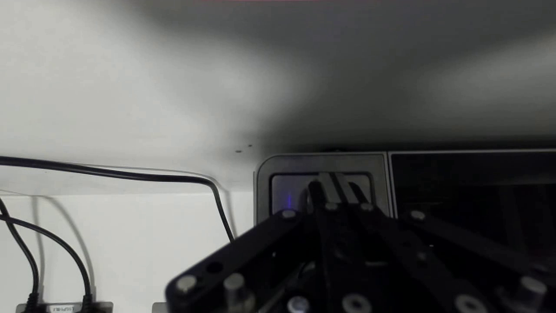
Pixel [443, 43] has a depth from the camera of 9.8 cm.
Straight-line distance, the rectangular button at [290, 191] to pixel [121, 234]: 40.4 cm.
The scene depth at the rectangular button at [290, 191] is 17.4 cm.
